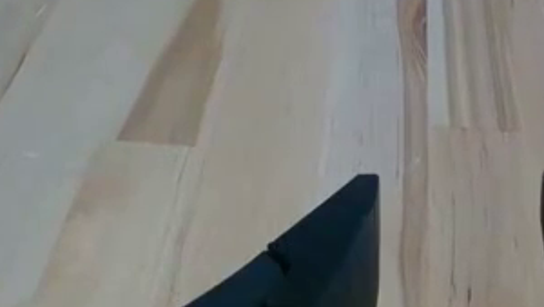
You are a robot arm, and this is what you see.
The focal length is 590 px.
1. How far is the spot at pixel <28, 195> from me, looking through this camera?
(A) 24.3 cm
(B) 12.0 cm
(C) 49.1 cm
A
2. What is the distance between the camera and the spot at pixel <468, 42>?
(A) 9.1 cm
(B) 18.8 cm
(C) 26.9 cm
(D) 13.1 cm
C
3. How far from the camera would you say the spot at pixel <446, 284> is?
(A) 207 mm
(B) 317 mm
A
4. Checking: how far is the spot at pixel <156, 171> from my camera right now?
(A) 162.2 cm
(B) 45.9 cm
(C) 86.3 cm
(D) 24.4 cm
D
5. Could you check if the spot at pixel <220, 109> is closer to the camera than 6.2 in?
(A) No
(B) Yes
A
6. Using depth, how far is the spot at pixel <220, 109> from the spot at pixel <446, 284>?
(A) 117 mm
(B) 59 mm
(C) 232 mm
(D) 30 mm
A
